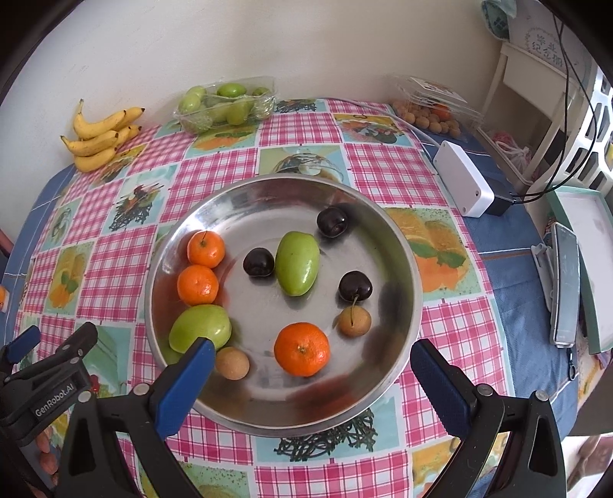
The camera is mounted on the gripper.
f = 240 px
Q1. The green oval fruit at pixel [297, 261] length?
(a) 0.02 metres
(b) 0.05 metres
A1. (b) 0.05 metres

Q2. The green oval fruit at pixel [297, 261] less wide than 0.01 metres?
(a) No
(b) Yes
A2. (a) No

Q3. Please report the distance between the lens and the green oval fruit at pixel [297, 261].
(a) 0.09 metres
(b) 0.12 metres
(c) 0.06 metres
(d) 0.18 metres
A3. (d) 0.18 metres

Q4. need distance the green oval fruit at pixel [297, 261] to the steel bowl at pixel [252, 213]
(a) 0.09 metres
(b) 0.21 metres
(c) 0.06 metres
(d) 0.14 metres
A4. (a) 0.09 metres

